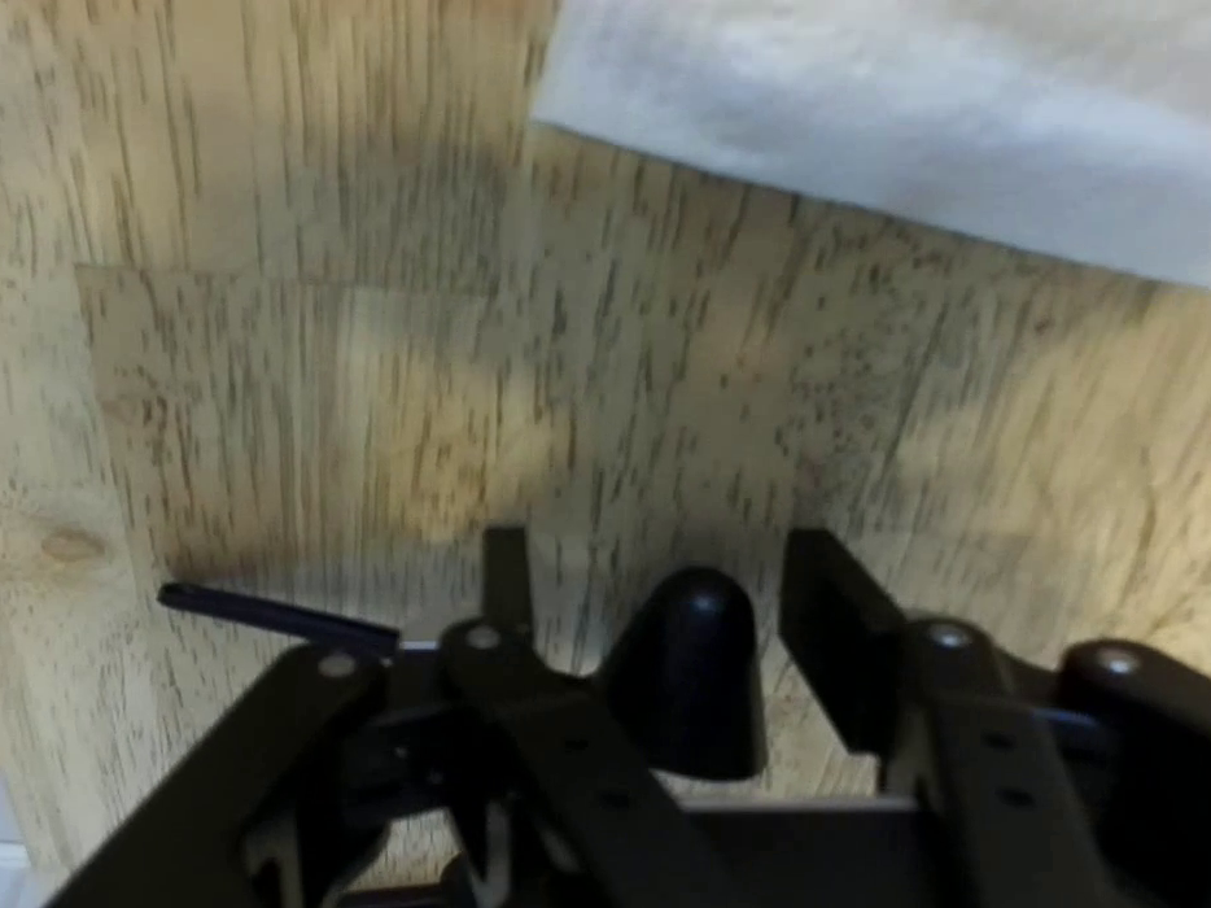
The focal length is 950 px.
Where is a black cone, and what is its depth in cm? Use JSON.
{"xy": [674, 682], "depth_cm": 15.9}
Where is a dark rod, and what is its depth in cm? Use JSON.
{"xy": [259, 611], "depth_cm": 17.6}
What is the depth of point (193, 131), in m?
0.131
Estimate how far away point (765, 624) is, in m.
0.179
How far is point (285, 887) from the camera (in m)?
0.096
